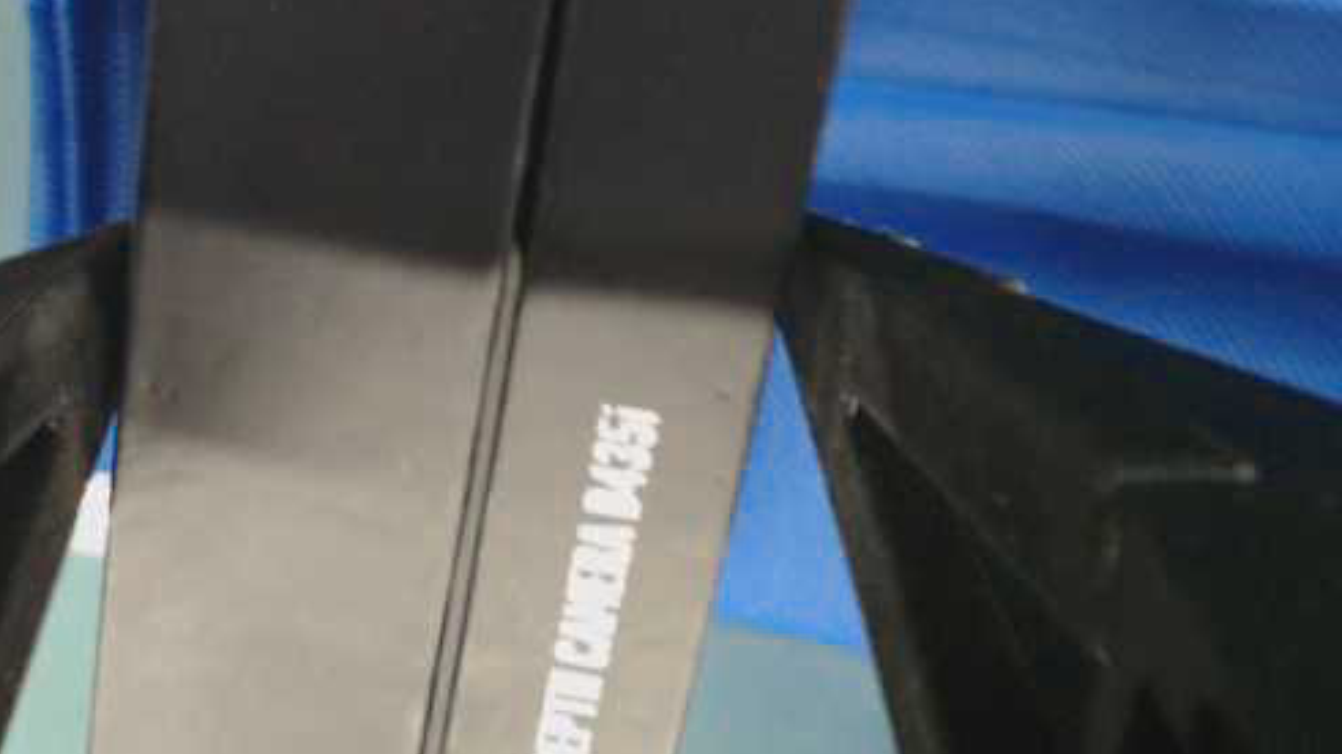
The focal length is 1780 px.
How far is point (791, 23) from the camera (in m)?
0.128
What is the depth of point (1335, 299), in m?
0.212
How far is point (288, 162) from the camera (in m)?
0.135
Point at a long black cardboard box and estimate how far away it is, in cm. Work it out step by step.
Position in the image: (468, 195)
Edge pixels: (147, 143), (803, 200)
Apparent span = sqrt((803 - 147)^2 + (200 - 143)^2) = 658 px
True span: about 5.0 cm
Depth = focal length * true span / apparent span = 1780 * 5.0 / 658 = 13.5 cm
